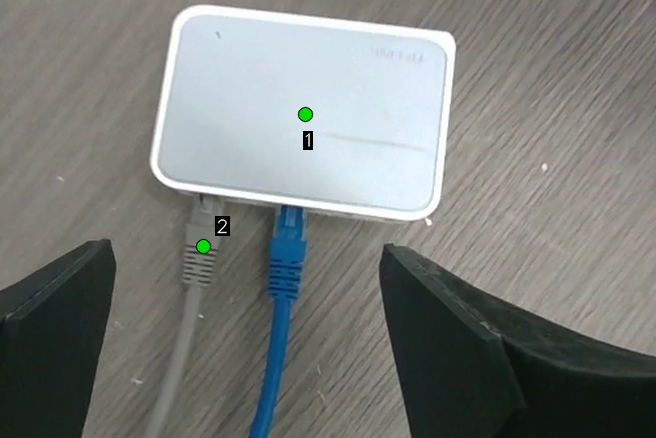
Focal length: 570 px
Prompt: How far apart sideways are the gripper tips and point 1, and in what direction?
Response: 21 mm right, approximately.

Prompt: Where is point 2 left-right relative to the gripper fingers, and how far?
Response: For point 2: 16 mm left.

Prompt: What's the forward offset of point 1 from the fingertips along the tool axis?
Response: Looks like 68 mm.

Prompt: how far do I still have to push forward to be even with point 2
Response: Approximately 34 mm.

